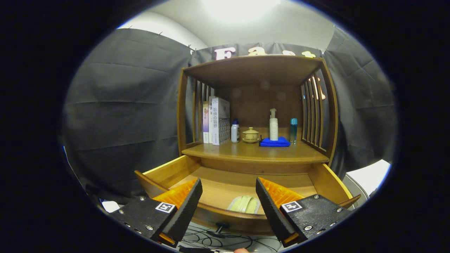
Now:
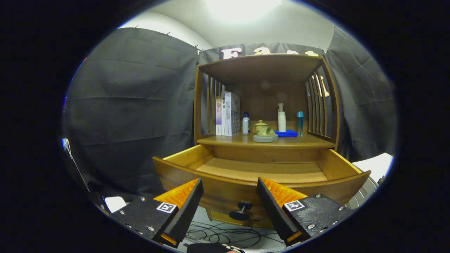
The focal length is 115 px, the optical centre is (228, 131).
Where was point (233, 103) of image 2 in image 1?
[221, 109]
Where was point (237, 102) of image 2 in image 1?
[226, 107]
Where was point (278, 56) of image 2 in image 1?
[272, 57]
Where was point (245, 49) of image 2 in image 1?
[239, 49]
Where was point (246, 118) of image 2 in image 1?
[236, 126]
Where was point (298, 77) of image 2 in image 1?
[293, 80]
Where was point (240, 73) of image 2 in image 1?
[230, 77]
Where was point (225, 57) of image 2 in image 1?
[217, 57]
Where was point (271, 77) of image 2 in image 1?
[263, 80]
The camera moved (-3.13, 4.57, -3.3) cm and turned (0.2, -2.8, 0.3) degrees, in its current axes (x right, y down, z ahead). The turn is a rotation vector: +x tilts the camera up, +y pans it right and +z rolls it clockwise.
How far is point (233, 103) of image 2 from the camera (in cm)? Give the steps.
Same point in image 1: (221, 109)
Lens distortion: too large to triangulate
Estimated depth ≈ 57.8 cm
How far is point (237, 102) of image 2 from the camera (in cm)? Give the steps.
Same point in image 1: (226, 107)
Lens distortion: too large to triangulate
Estimated depth ≈ 64.4 cm
